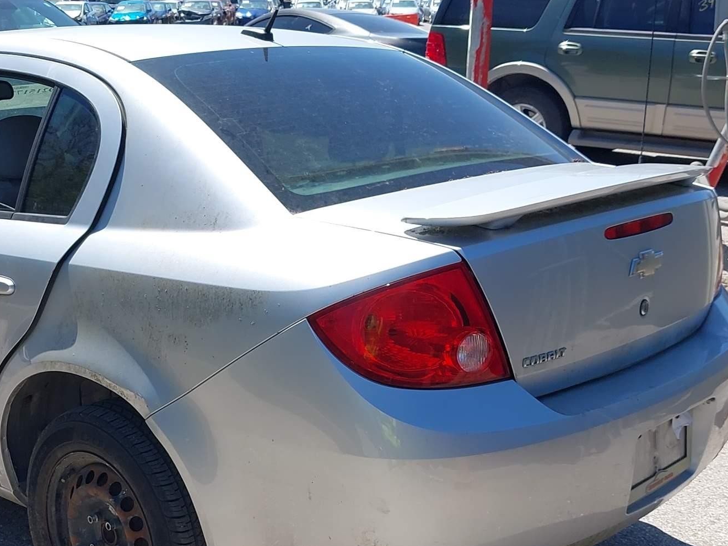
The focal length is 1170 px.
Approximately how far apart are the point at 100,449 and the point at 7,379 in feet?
1.53

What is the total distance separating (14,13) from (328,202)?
9.40 m

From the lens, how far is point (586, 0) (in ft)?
36.9

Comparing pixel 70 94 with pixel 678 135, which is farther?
pixel 678 135

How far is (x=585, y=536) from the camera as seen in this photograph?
2984 millimetres

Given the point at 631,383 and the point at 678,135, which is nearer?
the point at 631,383

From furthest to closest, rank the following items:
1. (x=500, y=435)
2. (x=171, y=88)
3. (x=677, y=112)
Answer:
(x=677, y=112) > (x=171, y=88) > (x=500, y=435)

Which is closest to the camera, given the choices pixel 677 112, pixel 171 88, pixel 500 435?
pixel 500 435

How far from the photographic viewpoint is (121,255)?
121 inches

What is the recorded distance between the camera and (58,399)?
135 inches

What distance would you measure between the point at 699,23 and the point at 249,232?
8681mm

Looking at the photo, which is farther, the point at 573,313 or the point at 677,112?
the point at 677,112

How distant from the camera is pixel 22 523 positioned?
416 cm

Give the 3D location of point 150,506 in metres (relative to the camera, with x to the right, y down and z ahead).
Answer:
(-0.55, 0.60, 2.96)

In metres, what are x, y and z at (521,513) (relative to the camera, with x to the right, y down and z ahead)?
(0.37, 0.56, 2.77)

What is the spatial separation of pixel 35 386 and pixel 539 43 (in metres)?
8.75

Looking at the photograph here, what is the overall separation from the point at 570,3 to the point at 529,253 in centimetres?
888

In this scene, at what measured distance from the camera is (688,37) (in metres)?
10.7

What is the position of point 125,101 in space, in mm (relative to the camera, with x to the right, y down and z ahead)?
(-673, -487, 3298)

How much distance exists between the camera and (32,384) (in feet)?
10.8

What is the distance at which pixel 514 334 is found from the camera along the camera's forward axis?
282 centimetres

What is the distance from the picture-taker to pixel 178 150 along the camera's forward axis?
3126 millimetres

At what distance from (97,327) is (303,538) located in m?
0.81
